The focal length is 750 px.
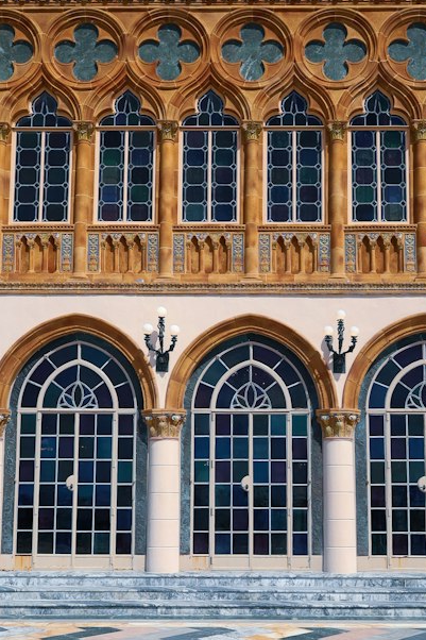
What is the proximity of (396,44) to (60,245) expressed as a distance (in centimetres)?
788

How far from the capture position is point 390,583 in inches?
486

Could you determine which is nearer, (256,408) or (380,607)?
(380,607)

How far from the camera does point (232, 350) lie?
14650mm

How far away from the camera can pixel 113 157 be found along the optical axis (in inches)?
618

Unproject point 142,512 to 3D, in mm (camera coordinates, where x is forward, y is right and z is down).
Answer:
(13951, -1323, 3694)

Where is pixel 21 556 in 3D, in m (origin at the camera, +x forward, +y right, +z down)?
(13.82, -3.58, 4.47)

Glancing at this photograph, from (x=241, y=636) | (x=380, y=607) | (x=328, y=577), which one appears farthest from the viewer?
(x=328, y=577)

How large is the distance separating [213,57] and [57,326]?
620cm

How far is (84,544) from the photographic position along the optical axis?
13846 millimetres

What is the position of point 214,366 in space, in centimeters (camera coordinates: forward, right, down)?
(1460, 4, 95)

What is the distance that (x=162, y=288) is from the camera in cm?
1476

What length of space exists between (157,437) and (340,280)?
4643 mm

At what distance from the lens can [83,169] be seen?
15.5 meters

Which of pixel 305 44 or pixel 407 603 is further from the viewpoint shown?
pixel 305 44

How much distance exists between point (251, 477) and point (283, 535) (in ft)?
4.07

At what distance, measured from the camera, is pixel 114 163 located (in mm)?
15663

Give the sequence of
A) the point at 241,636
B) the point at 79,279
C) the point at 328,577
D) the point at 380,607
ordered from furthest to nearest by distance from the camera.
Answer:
the point at 79,279
the point at 328,577
the point at 380,607
the point at 241,636

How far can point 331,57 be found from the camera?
621 inches

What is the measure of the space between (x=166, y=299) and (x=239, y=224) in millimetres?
2064

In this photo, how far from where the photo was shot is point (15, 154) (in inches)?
623

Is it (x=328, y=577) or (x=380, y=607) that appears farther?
(x=328, y=577)

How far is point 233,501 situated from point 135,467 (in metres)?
1.98
